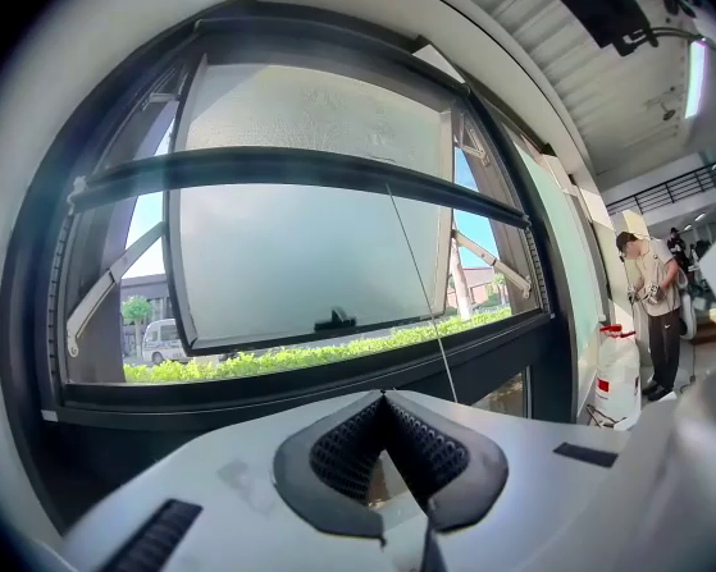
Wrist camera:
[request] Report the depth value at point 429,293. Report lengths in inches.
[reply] The camera is 25.3 in from point 429,293.
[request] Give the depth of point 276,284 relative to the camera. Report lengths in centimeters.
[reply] About 46.7 cm from the camera.
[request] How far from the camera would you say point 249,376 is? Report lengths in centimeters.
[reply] Its depth is about 13.9 cm.
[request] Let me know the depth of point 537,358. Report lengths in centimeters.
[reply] Roughly 28.0 cm.
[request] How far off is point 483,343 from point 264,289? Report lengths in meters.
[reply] ~0.467 m
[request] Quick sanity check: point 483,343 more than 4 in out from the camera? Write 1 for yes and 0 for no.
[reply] 1
